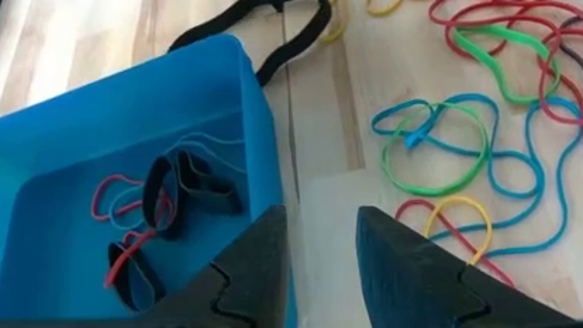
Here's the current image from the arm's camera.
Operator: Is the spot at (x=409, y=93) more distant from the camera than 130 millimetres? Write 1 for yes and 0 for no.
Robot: 1
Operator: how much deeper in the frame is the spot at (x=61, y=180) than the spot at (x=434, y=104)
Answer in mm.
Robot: 85 millimetres.
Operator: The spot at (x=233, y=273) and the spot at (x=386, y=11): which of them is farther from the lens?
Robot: The spot at (x=386, y=11).
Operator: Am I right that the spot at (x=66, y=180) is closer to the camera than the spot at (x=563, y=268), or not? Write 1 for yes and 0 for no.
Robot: 0
